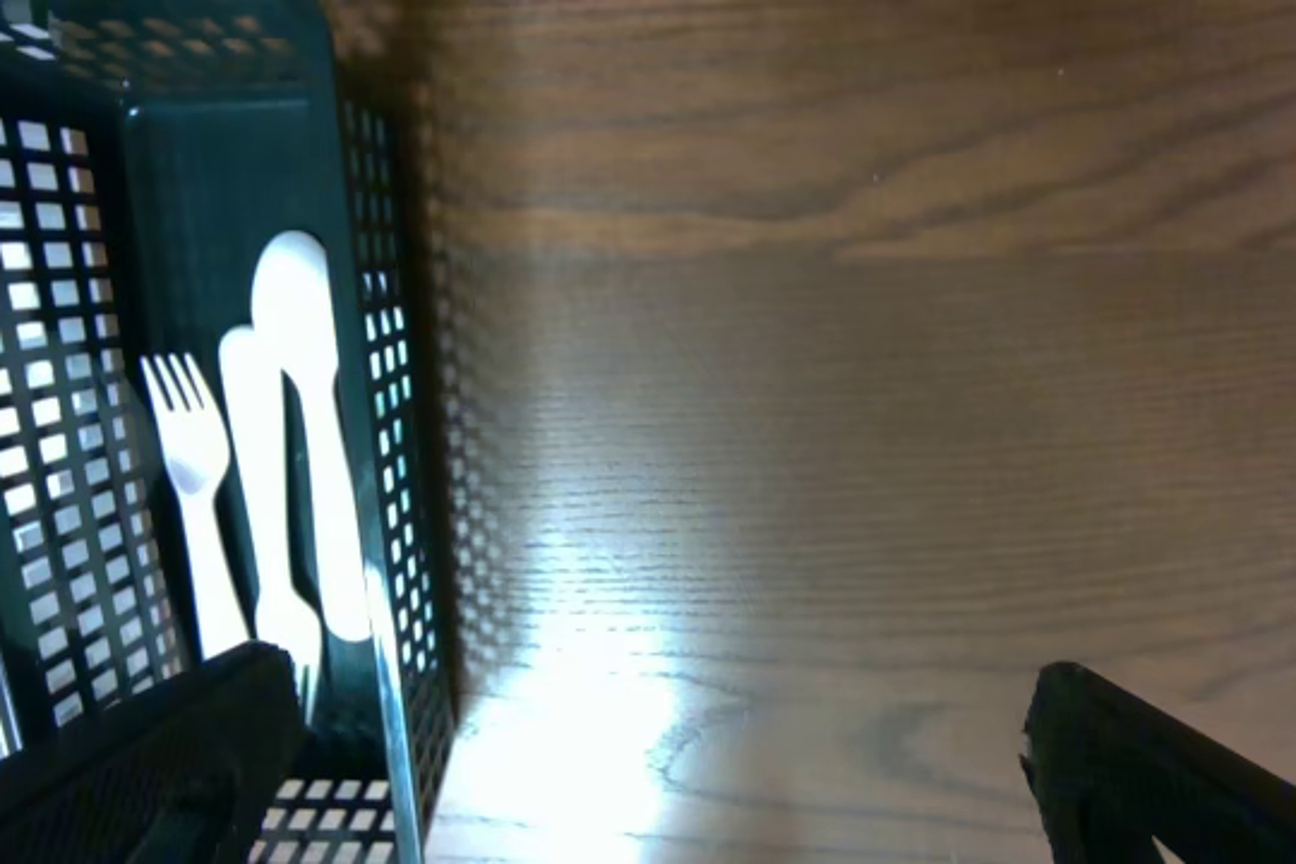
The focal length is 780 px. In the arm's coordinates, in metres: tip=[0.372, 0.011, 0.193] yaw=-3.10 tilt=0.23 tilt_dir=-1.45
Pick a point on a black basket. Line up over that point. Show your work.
Black basket: at (130, 133)
Spot straight below the gripper: (668, 414)
Gap right in the image: about -0.191 m
Gap up in the image: about 0.100 m
Image right, in the arm's axes = (cos(yaw), sin(yaw)) = (cos(-3.10), sin(-3.10)) = (-0.999, -0.042)
Image up, in the arm's axes = (-sin(yaw), cos(yaw)) = (0.042, -0.999)
Move = gap right * image right + gap up * image up = -0.191 * (-0.999, -0.042) + 0.100 * (0.042, -0.999) = (0.195, -0.092) m
Target = tip + move = (0.372, 0.011) + (0.195, -0.092) = (0.567, -0.081) m
Length of the move = sqrt(0.195^2 + (-0.092)^2) = 0.216 m
Lined up already (within 0.02 m)? 0.216 >= 0.02, so no
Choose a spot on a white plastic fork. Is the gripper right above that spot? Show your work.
White plastic fork: at (190, 428)
Spot straight below the gripper: (668, 414)
Gap right in the image: about -0.180 m
Gap up in the image: about -0.006 m
Image right, in the arm's axes = (cos(yaw), sin(yaw)) = (cos(-3.10), sin(-3.10)) = (-0.999, -0.042)
Image up, in the arm's axes = (-sin(yaw), cos(yaw)) = (0.042, -0.999)
Move = gap right * image right + gap up * image up = -0.180 * (-0.999, -0.042) + (-0.006) * (0.042, -0.999) = (0.180, 0.014) m
Target = tip + move = (0.372, 0.011) + (0.180, 0.014) = (0.552, 0.025) m
Length of the move = sqrt(0.180^2 + 0.014^2) = 0.181 m
Lined up (within 0.02 m)? 0.181 >= 0.02, so no
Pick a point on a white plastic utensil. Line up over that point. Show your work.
White plastic utensil: at (291, 286)
Spot straight below the gripper: (668, 414)
Gap right in the image: about -0.136 m
Gap up in the image: about 0.048 m
Image right, in the arm's axes = (cos(yaw), sin(yaw)) = (cos(-3.10), sin(-3.10)) = (-0.999, -0.042)
Image up, in the arm's axes = (-sin(yaw), cos(yaw)) = (0.042, -0.999)
Move = gap right * image right + gap up * image up = -0.136 * (-0.999, -0.042) + 0.048 * (0.042, -0.999) = (0.138, -0.042) m
Target = tip + move = (0.372, 0.011) + (0.138, -0.042) = (0.510, -0.031) m
Length of the move = sqrt(0.138^2 + (-0.042)^2) = 0.144 m
Lined up already (within 0.02 m)? 0.144 >= 0.02, so no
